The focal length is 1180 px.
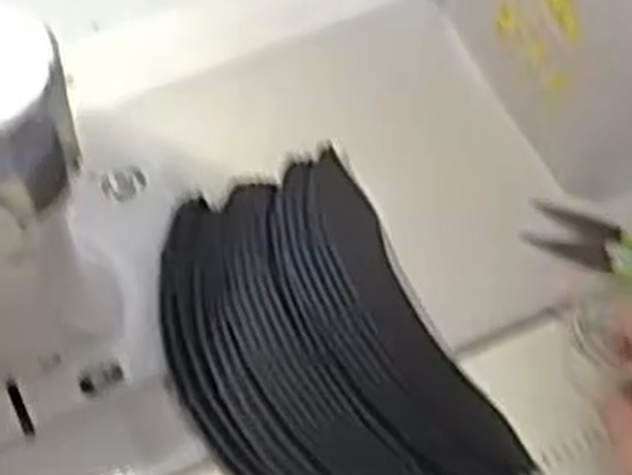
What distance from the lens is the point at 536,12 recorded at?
50.8cm

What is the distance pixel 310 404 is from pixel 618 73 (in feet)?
0.595

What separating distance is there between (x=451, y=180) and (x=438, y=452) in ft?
0.441

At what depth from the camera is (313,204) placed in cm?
50.7

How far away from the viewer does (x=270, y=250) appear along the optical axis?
485mm

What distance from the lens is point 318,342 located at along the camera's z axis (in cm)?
46.3

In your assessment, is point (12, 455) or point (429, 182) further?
point (429, 182)

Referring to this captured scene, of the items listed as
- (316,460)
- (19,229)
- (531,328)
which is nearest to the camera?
(19,229)

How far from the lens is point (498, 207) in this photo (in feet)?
1.774

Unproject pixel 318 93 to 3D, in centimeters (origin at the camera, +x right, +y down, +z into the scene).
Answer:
(0.1, -6.7, 55.2)

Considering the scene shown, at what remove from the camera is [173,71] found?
0.560m

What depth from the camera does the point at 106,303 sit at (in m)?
0.486

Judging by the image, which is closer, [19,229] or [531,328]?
[19,229]

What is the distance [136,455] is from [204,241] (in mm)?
92

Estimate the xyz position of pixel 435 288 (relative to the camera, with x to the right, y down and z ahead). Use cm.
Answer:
(5.2, 2.2, 51.9)

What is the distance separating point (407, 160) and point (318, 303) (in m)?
0.100

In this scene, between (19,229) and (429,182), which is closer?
(19,229)

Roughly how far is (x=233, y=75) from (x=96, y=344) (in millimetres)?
150

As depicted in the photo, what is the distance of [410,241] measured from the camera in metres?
0.529

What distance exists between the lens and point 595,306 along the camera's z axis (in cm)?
52.0

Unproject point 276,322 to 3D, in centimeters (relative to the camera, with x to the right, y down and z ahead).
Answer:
(-1.6, 3.4, 46.8)

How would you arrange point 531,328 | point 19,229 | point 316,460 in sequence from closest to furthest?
point 19,229 < point 316,460 < point 531,328

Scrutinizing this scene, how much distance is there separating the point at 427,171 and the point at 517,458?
0.136 m
